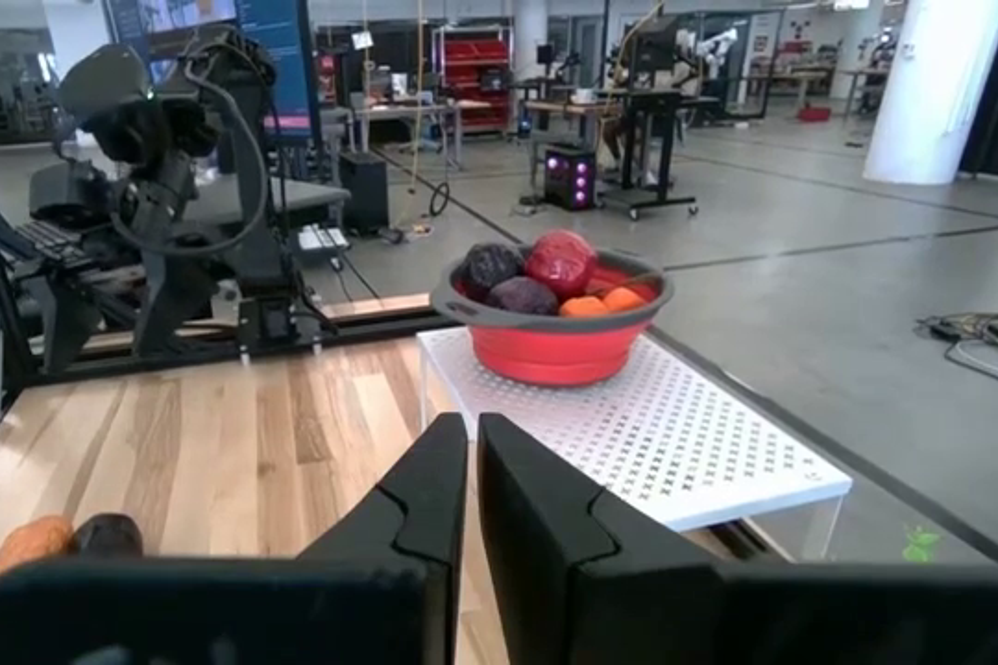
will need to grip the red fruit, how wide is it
about 55 millimeters

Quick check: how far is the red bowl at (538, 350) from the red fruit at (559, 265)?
about 83 millimeters

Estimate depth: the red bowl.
about 479 millimeters

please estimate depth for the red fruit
about 512 millimeters

